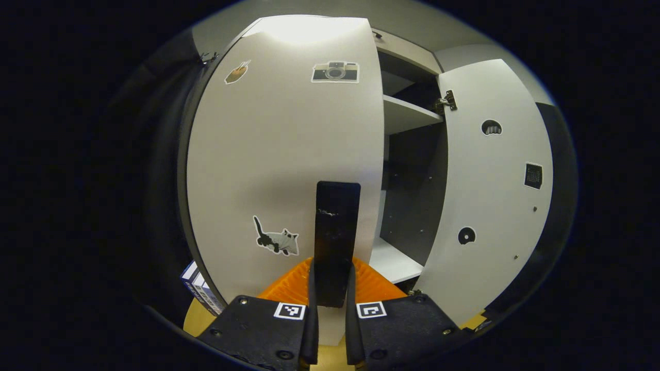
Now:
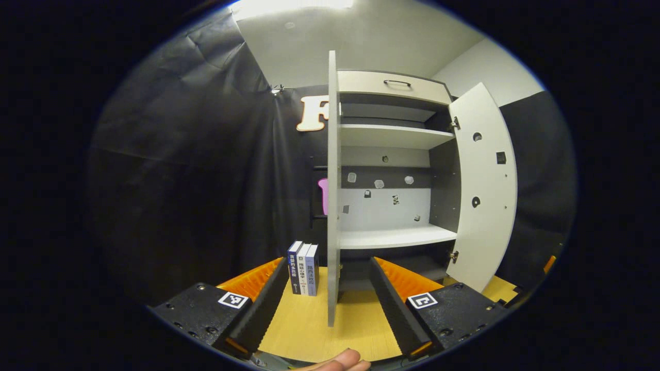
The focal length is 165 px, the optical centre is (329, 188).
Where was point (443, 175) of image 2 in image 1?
[408, 176]
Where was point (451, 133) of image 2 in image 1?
[438, 114]
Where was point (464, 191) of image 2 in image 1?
[449, 213]
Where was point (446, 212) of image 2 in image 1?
[408, 230]
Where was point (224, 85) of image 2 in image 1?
out of view
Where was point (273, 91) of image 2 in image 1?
[203, 60]
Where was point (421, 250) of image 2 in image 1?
hidden
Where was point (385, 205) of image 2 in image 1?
hidden
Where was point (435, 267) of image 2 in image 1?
hidden
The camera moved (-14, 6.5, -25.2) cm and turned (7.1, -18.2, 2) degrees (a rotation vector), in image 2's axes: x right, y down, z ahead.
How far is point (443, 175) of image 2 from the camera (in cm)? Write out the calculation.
Match in image 1: (408, 176)
Lens distortion: too large to triangulate
Estimated depth ≈ 58.9 cm
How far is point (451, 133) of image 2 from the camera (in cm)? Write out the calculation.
Match in image 1: (438, 114)
Lens distortion: too large to triangulate
Estimated depth ≈ 47.5 cm
